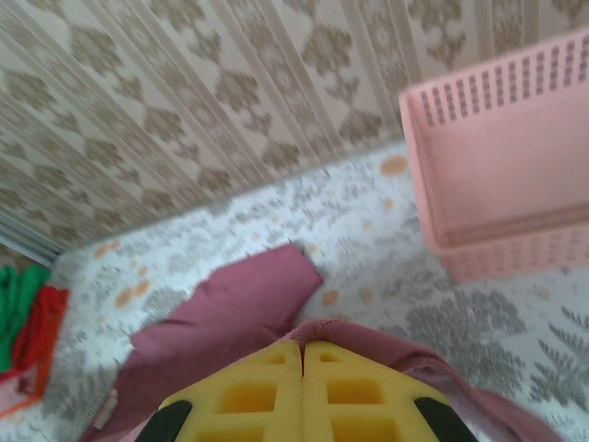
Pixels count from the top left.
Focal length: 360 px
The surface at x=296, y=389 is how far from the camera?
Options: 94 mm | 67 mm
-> 67 mm
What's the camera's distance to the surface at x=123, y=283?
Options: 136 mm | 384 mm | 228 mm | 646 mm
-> 646 mm
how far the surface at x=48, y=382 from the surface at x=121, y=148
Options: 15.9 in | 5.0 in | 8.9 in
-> 15.9 in
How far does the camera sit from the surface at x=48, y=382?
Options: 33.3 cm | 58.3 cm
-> 58.3 cm
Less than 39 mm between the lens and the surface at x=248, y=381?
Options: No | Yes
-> No
